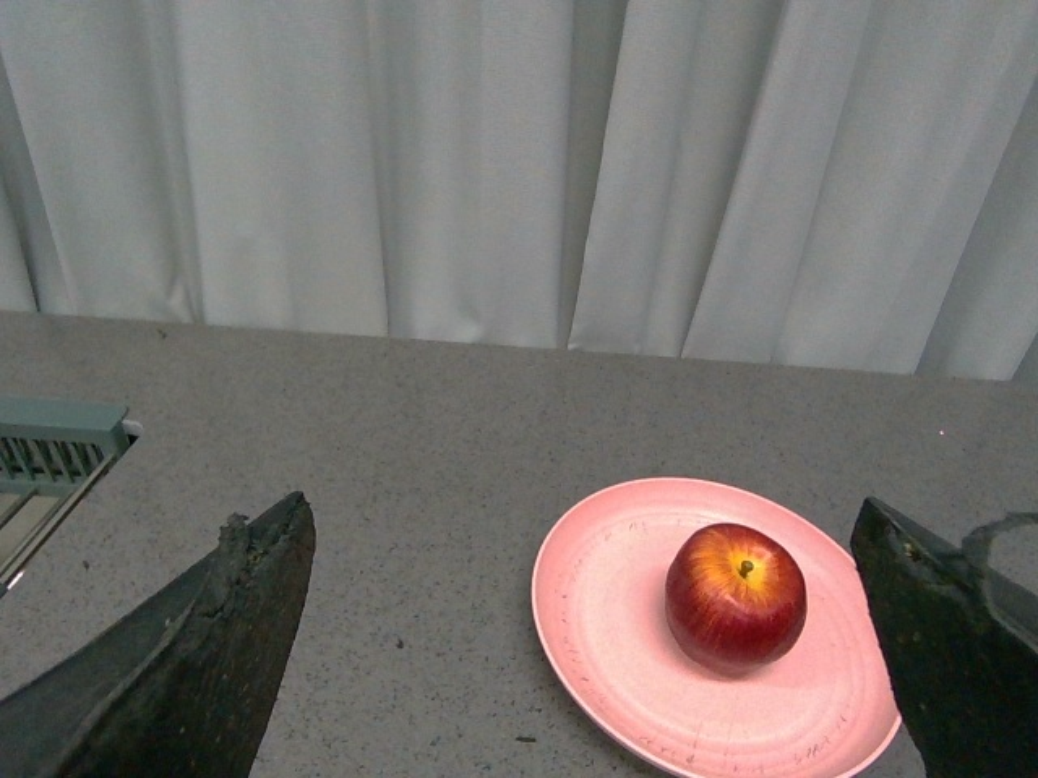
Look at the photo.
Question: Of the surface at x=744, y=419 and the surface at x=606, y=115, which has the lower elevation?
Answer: It's the surface at x=744, y=419.

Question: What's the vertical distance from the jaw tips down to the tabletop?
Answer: The drop is 28 cm.

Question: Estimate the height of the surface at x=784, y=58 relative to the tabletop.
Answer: Its height is 31 cm.

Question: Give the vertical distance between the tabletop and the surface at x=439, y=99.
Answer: Its height is 25 cm.

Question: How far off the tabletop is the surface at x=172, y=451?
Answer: Its height is 0 cm.

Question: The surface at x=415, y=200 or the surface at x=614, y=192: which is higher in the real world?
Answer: It's the surface at x=614, y=192.

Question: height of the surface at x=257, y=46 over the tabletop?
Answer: It's 29 cm up.

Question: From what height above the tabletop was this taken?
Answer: It's 35 cm up.

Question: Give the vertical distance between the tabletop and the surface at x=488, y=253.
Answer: It's 11 cm up.

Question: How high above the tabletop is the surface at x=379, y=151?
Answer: Its height is 20 cm.

